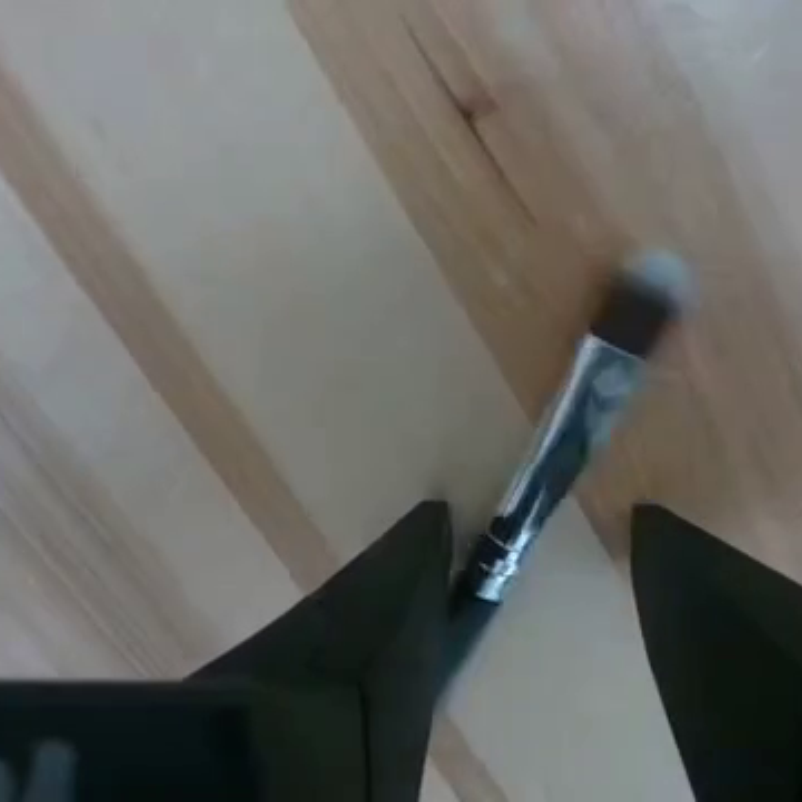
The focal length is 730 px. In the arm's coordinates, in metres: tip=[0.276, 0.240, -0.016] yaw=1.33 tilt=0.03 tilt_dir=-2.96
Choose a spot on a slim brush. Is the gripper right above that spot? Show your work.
Slim brush: pixel (569, 435)
Where the gripper would land: (539, 527)
Error right in the picture: about 0.003 m
Error up in the picture: about 0.016 m
Picture right, in the arm's axes = (cos(yaw), sin(yaw)) = (cos(1.33), sin(1.33)) = (0.238, 0.971)
Picture up, in the arm's axes = (-sin(yaw), cos(yaw)) = (-0.971, 0.238)
Move = error right * picture right + error up * picture up = 0.003 * (0.238, 0.971) + 0.016 * (-0.971, 0.238) = (-0.015, 0.007) m
Target = tip + move = (0.276, 0.240) + (-0.015, 0.007) = (0.261, 0.247) m
Distance to move = sqrt((-0.015)^2 + 0.007^2) = 0.017 m
Lined up (within 0.02 m)? 0.017 < 0.02, so yes
